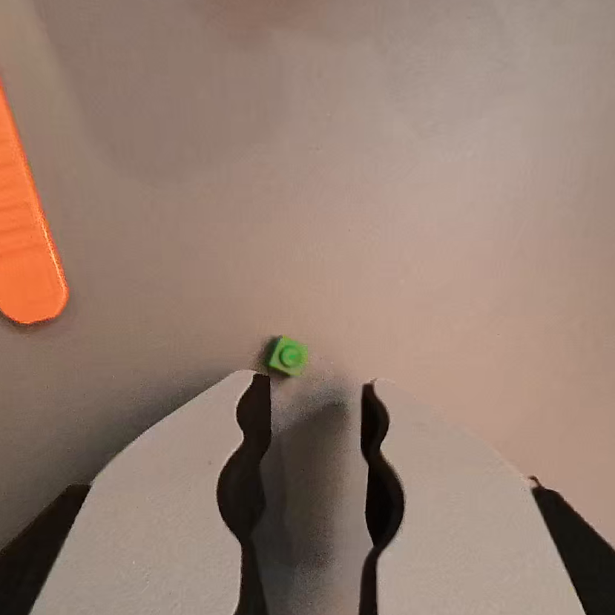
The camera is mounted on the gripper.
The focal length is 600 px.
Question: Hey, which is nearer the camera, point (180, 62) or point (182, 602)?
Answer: point (182, 602)

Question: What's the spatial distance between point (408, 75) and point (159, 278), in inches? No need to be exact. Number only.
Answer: 3

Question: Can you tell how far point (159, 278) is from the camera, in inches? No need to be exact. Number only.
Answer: 6

